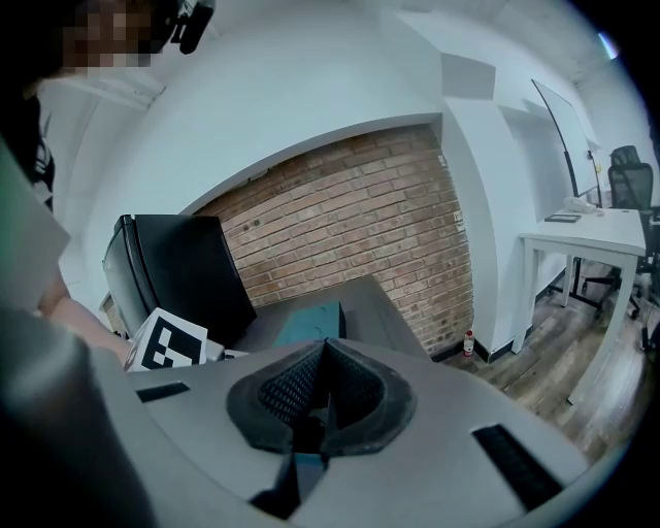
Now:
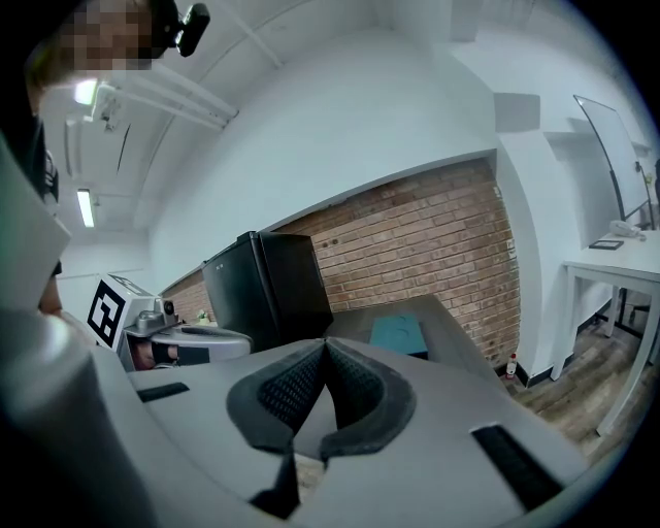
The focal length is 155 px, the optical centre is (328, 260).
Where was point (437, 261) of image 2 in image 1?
[375, 237]
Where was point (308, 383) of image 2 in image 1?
on the gripper
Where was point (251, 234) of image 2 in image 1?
[124, 219]
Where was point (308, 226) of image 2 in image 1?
[226, 207]
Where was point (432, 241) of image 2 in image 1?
[367, 215]
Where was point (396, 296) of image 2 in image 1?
[331, 280]
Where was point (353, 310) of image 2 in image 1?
[283, 301]
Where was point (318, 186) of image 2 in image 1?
[231, 157]
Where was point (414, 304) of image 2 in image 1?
[349, 289]
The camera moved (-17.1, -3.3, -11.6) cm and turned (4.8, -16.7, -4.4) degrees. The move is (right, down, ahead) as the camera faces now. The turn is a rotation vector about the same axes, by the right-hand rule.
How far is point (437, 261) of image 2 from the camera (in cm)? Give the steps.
Same point in image 1: (375, 237)
Lens distortion: too large to triangulate
Depth by eye: about 76.1 cm
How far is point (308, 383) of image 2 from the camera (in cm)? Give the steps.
Same point in image 1: it moves with the camera, so can't triangulate
Depth by eye: about 7.8 cm
